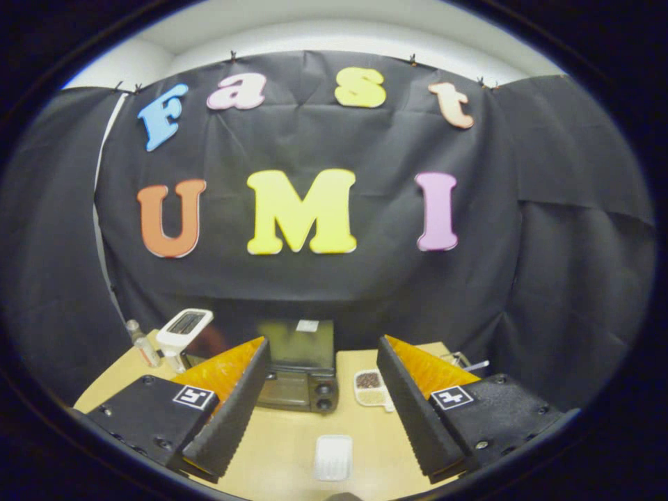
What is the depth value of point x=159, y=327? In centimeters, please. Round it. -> About 68 centimeters from the camera.
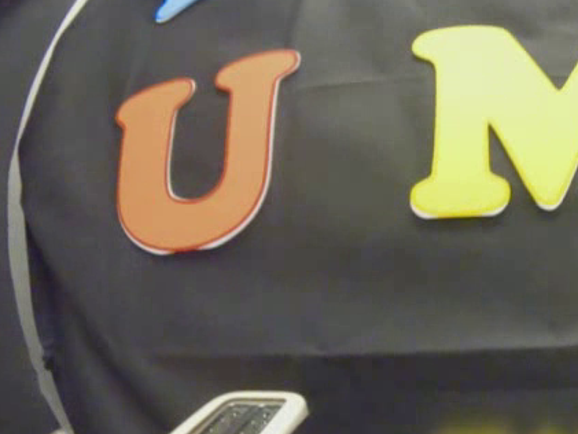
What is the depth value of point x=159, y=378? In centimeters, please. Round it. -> About 64 centimeters from the camera.
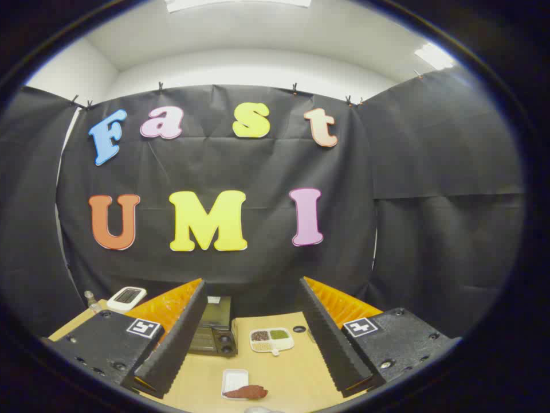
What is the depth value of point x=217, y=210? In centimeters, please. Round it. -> About 81 centimeters from the camera.
